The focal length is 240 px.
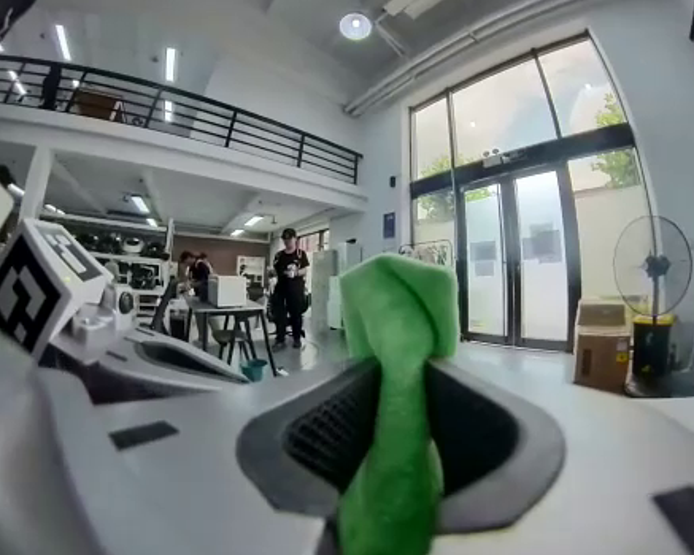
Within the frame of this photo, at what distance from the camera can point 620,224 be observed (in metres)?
1.533

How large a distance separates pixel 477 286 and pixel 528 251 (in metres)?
0.906

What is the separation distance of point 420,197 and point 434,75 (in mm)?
2372

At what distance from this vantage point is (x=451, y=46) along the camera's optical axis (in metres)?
2.540

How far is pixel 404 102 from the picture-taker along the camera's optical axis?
12.728 ft

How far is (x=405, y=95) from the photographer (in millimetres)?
3784

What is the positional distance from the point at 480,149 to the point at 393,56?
3.117 meters

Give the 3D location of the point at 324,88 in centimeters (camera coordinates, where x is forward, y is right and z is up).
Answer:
(418.3, -66.5, 394.8)

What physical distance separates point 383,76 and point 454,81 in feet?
5.471

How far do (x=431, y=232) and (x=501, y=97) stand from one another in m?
2.553

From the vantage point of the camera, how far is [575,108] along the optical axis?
5.519 ft

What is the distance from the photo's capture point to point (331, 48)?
3.788 metres

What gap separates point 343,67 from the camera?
4.285 meters

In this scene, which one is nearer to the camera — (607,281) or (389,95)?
(607,281)

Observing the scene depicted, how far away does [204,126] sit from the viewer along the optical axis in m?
3.229

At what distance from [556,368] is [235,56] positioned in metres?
6.808

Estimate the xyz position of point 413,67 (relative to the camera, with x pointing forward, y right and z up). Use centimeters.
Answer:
(317.5, 102.5, 377.2)

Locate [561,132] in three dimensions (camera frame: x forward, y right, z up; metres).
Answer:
(1.912, 2.704, 1.829)

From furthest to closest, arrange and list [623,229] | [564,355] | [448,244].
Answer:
[448,244] > [564,355] > [623,229]

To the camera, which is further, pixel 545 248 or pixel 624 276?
pixel 545 248

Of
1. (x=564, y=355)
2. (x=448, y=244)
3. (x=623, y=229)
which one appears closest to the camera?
(x=623, y=229)

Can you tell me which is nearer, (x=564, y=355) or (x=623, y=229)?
(x=623, y=229)

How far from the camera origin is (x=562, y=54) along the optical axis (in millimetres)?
1578
